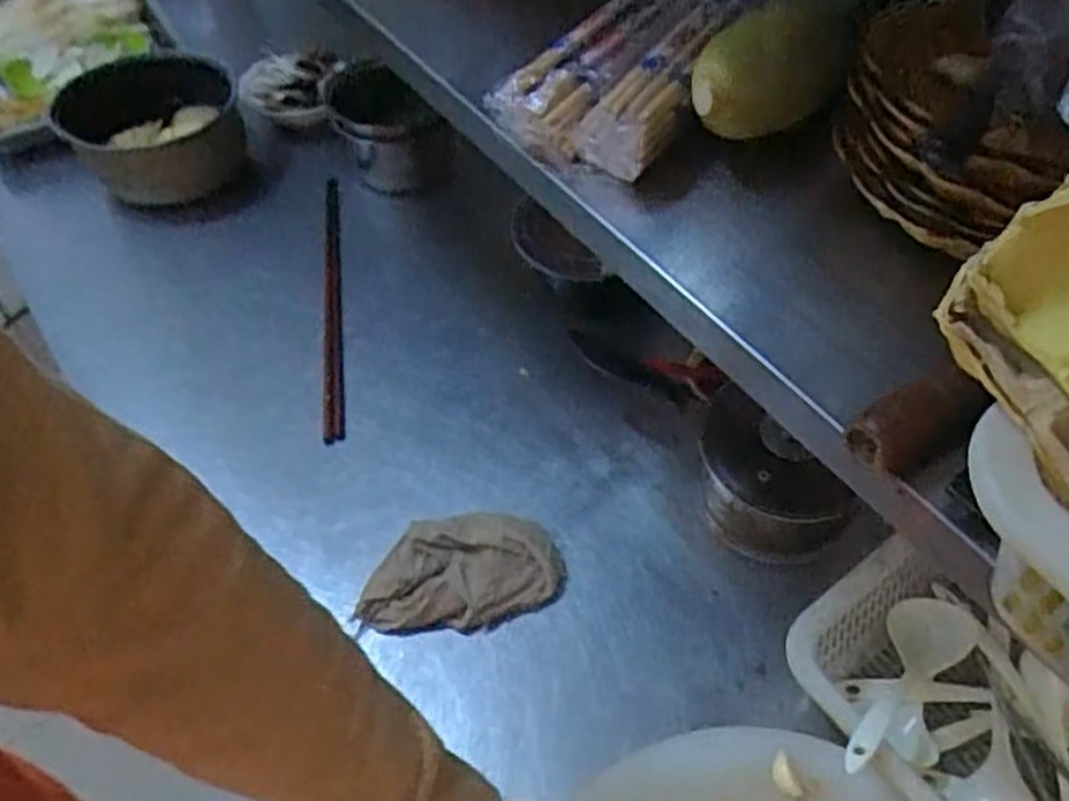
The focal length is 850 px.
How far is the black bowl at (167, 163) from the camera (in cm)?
104.5
